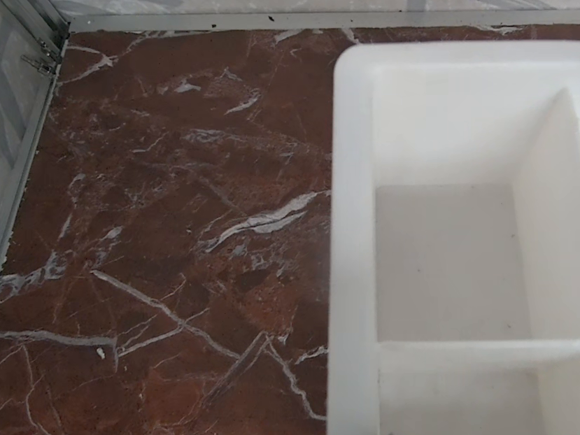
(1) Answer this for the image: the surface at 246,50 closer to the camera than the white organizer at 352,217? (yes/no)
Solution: no
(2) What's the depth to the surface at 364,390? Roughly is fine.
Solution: Around 0.09 m.
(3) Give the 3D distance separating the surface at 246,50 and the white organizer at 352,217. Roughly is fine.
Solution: The distance is about 0.39 m.
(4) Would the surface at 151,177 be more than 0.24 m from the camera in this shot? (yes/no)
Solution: yes
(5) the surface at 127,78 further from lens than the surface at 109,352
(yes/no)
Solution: yes
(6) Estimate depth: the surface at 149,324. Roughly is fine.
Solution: Maybe 0.39 m.
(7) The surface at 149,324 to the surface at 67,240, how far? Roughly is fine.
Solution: They're about 0.10 m apart.
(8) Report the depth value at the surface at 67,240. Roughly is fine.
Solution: Around 0.42 m.
